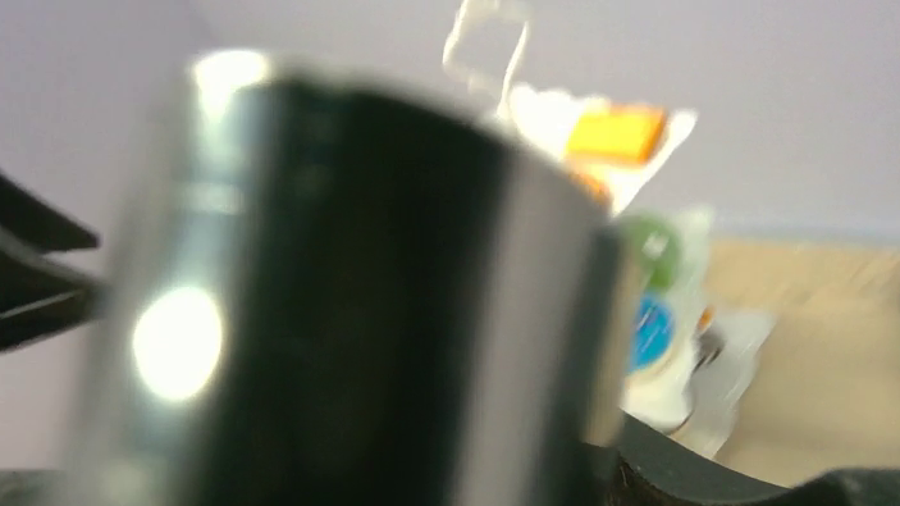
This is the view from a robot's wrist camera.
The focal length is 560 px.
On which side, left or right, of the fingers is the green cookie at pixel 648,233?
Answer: Right.
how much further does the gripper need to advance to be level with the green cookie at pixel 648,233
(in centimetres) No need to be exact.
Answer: ~21 centimetres.
